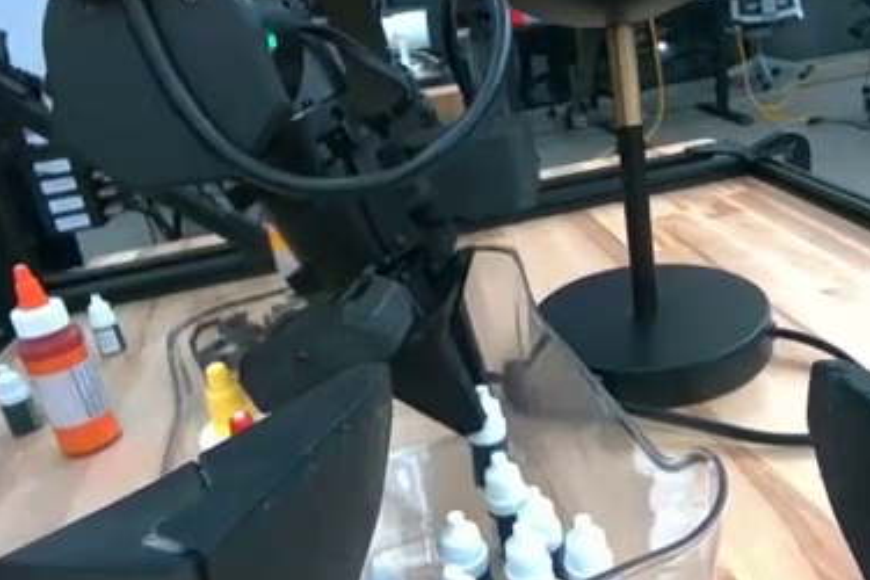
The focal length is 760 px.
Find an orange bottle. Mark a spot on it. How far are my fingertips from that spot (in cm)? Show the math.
Where the fingertips would meet: pixel (623, 410), depth: about 10.9 cm
Orange bottle: pixel (63, 372), depth: about 44.3 cm
Ahead = object depth - fingertip depth = 44.3 - 10.9 = 33.4 cm
Right of the fingertips: about -29.8 cm
Down from the fingertips: about 3.5 cm
Straight-line distance = sqrt(ahead^2 + right^2 + down^2) = sqrt(33.4^2 + (-29.8)^2 + 3.5^2) = 44.9 cm
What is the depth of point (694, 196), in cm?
76.2
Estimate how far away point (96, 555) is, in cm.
5.7
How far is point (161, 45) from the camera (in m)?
0.21
